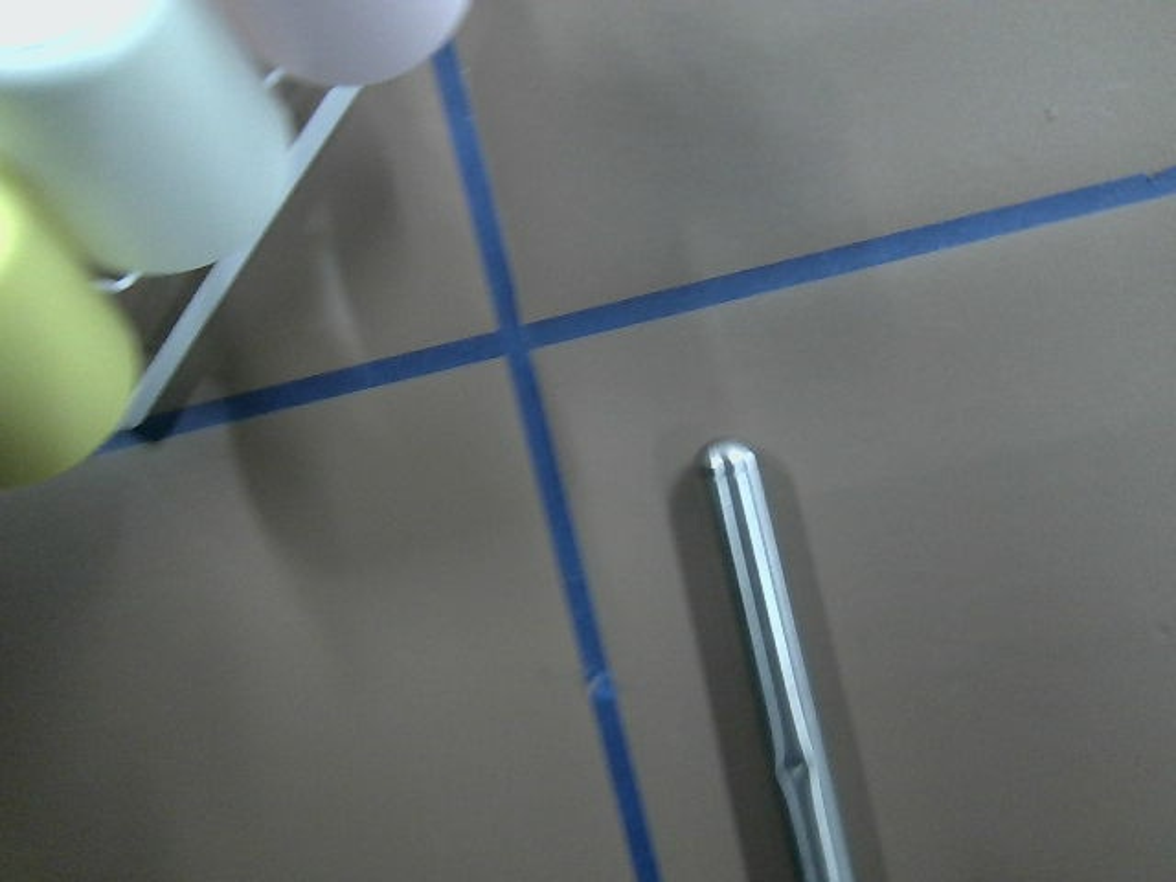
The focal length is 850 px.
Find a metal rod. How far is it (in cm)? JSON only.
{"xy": [728, 460], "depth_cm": 31.6}
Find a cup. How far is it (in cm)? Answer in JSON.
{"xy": [140, 120], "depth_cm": 19.2}
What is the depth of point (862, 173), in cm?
31.1
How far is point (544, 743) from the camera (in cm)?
32.8
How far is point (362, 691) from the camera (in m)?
0.332
